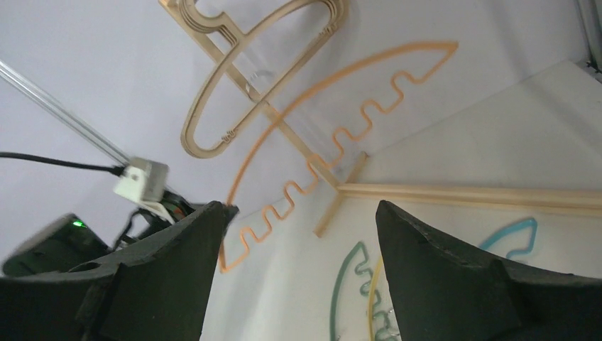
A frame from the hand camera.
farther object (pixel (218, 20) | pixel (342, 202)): pixel (342, 202)
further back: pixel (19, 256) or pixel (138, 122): pixel (138, 122)
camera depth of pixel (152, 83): 80.9 cm
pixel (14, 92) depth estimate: 85.3 cm
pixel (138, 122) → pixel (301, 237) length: 58.7 cm
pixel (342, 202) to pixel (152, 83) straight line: 59.4 cm
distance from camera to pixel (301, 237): 83.2 cm
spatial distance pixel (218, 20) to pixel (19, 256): 42.5 cm
